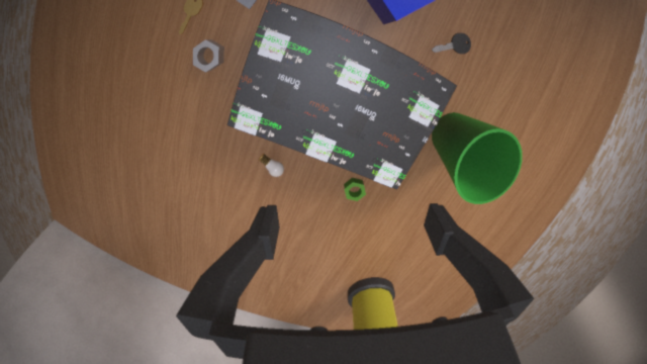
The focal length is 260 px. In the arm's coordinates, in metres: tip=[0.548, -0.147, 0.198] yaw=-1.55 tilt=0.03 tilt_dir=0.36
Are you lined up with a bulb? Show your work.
Bulb: pixel (272, 165)
Going straight down, the gripper lands at: (343, 141)
Error right in the picture ≈ -0.079 m
Error up in the picture ≈ -0.055 m
Picture right, in the arm's axes = (cos(yaw), sin(yaw)) = (cos(-1.55), sin(-1.55)) = (0.021, -1.000)
Picture up, in the arm's axes = (-sin(yaw), cos(yaw)) = (1.000, 0.021)
Move = error right · picture right + error up · picture up = -0.079 · (0.021, -1.000) + (-0.055) · (1.000, 0.021) = (-0.057, 0.078) m
Goal = tip + move = (0.548, -0.147) + (-0.057, 0.078) = (0.491, -0.069) m
Length of the move = √((-0.057)² + 0.078²) = 0.097 m
Lined up (within 0.02 m)? 0.097 ≥ 0.02, so no
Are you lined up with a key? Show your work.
Key: pixel (455, 44)
Going straight down, the gripper lands at: (343, 141)
Error right in the picture ≈ 0.134 m
Error up in the picture ≈ 0.097 m
Picture right, in the arm's axes = (cos(yaw), sin(yaw)) = (cos(-1.55), sin(-1.55)) = (0.021, -1.000)
Picture up, in the arm's axes = (-sin(yaw), cos(yaw)) = (1.000, 0.021)
Move = error right · picture right + error up · picture up = 0.134 · (0.021, -1.000) + 0.097 · (1.000, 0.021) = (0.100, -0.132) m
Goal = tip + move = (0.548, -0.147) + (0.100, -0.132) = (0.648, -0.279) m
Length of the move = √(0.100² + (-0.132)²) = 0.166 m
Lined up (within 0.02 m)? 0.166 ≥ 0.02, so no
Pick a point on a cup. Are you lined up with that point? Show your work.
Cup: pixel (481, 160)
Going straight down, the gripper lands at: (343, 141)
Error right in the picture ≈ 0.172 m
Error up in the picture ≈ -0.032 m
Picture right, in the arm's axes = (cos(yaw), sin(yaw)) = (cos(-1.55), sin(-1.55)) = (0.021, -1.000)
Picture up, in the arm's axes = (-sin(yaw), cos(yaw)) = (1.000, 0.021)
Move = error right · picture right + error up · picture up = 0.172 · (0.021, -1.000) + (-0.032) · (1.000, 0.021) = (-0.028, -0.173) m
Goal = tip + move = (0.548, -0.147) + (-0.028, -0.173) = (0.520, -0.320) m
Length of the move = √((-0.028)² + (-0.173)²) = 0.175 m
Lined up (within 0.02 m)? 0.175 ≥ 0.02, so no
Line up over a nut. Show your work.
Nut: pixel (357, 193)
Going straight down, the gripper lands at: (343, 141)
Error right in the picture ≈ 0.027 m
Error up in the picture ≈ -0.102 m
Picture right, in the arm's axes = (cos(yaw), sin(yaw)) = (cos(-1.55), sin(-1.55)) = (0.021, -1.000)
Picture up, in the arm's axes = (-sin(yaw), cos(yaw)) = (1.000, 0.021)
Move = error right · picture right + error up · picture up = 0.027 · (0.021, -1.000) + (-0.102) · (1.000, 0.021) = (-0.101, -0.029) m
Goal = tip + move = (0.548, -0.147) + (-0.101, -0.029) = (0.447, -0.176) m
Length of the move = √((-0.101)² + (-0.029)²) = 0.105 m
Lined up before the move (within 0.02 m)? 0.105 ≥ 0.02, so no
